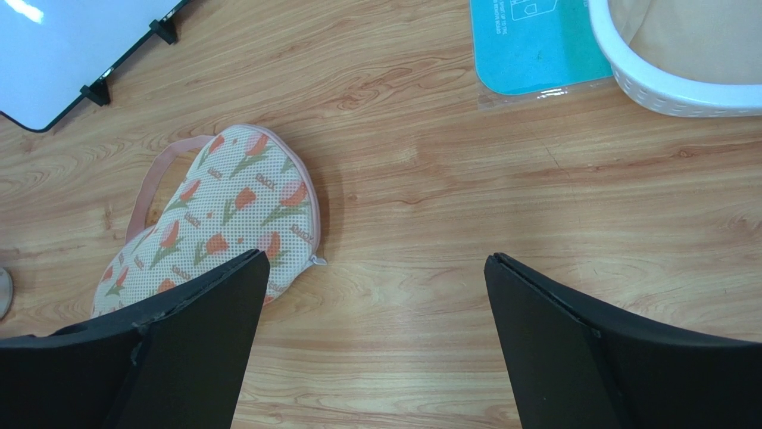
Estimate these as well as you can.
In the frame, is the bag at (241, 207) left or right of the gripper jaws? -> Left
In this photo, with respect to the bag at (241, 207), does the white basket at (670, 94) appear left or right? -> Right
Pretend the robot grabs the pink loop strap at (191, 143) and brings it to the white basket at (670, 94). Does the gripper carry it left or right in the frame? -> Right
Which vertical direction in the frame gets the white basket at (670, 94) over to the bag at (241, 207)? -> Down
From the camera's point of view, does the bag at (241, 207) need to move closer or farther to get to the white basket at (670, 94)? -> Closer
